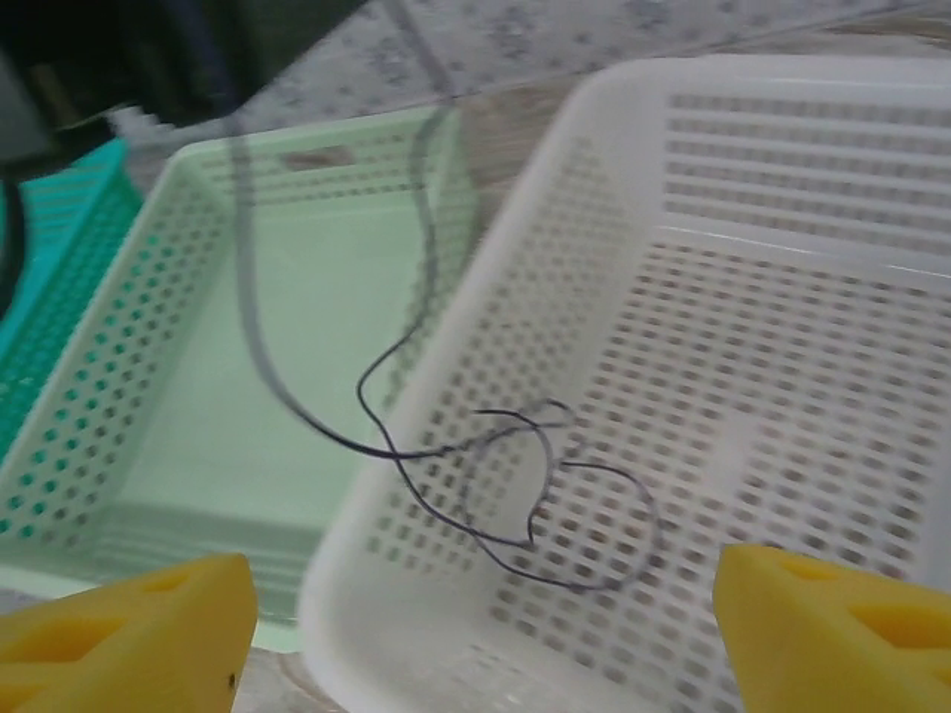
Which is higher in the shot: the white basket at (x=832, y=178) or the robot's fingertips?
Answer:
The white basket at (x=832, y=178)
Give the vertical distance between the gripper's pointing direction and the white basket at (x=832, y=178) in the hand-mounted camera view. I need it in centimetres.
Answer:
Up: 2.7 cm
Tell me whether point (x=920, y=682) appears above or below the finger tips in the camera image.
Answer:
Below
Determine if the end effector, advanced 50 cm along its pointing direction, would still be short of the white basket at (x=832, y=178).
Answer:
No
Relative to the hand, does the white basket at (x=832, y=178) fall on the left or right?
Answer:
Right
